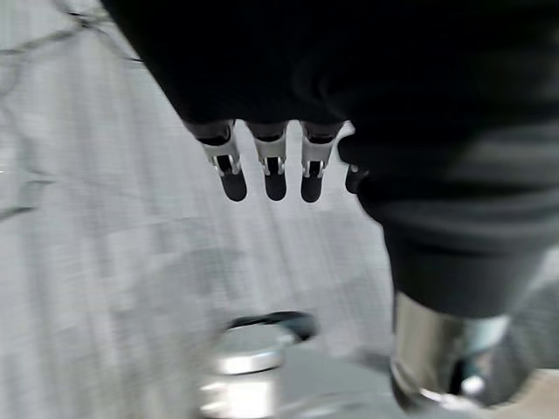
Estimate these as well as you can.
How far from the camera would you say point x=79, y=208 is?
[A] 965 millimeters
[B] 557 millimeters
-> [B] 557 millimeters
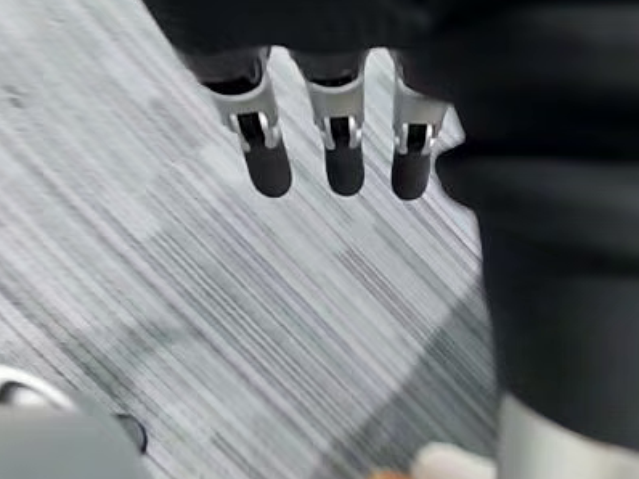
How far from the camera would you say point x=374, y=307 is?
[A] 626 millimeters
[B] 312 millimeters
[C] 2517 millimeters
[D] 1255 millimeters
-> [A] 626 millimeters
